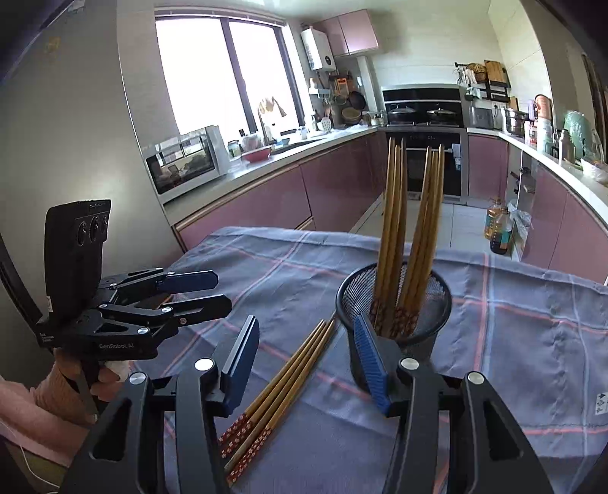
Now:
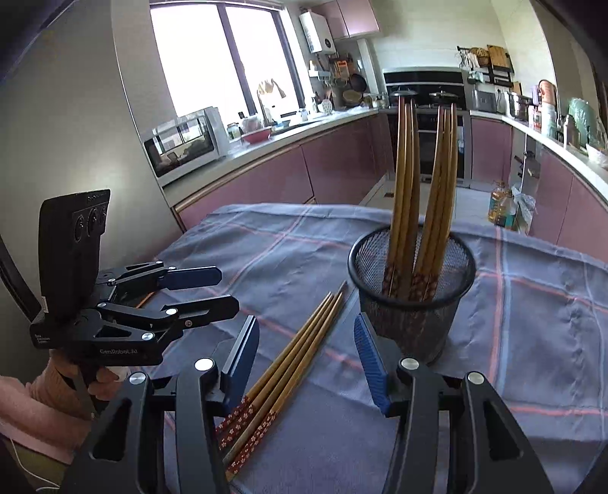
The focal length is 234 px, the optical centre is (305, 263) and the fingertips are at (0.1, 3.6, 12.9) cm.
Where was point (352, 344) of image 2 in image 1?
[341, 367]
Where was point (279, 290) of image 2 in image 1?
[275, 315]
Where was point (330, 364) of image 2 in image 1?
[321, 385]
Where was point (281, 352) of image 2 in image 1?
[276, 374]
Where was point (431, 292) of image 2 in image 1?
[412, 325]
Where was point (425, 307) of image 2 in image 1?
[405, 342]
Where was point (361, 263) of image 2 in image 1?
[350, 297]
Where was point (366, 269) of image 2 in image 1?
[354, 304]
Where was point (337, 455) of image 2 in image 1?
[327, 472]
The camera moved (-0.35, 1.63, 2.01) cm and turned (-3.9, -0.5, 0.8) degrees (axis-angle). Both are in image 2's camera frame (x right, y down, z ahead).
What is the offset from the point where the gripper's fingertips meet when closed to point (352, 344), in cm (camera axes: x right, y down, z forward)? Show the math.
In image 1: (341, 367)
Lens distortion: small
Corrected for the turn = (341, 367) rotated by (3.9, 0.5, -0.8) degrees = (343, 348)
Disparity in x = 343 - 352 = -9 px, too small to triangulate
Depth by eye ≈ 21.0 cm
Right of the camera ≈ 4.4 cm
Down from the camera ≈ 7.8 cm
Offset = (right, down, depth) - fingertips = (4.4, 7.8, 21.0) - (0.1, 3.6, 12.9) = (4.3, 4.2, 8.1) cm
Between the fingers? no
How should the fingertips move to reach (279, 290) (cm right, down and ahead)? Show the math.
In image 1: (275, 315)
Lens distortion: small
Corrected for the turn = (275, 315) rotated by (3.9, 0.5, -0.8) degrees = (278, 299)
Disparity in y = 299 - 290 = 9 px, too small to triangulate
Depth by eye ≈ 29.2 cm
Right of the camera ≈ -3.4 cm
Down from the camera ≈ 3.4 cm
Offset = (right, down, depth) - fingertips = (-3.4, 3.4, 29.2) - (0.1, 3.6, 12.9) = (-3.5, -0.2, 16.3) cm
Between the fingers? no
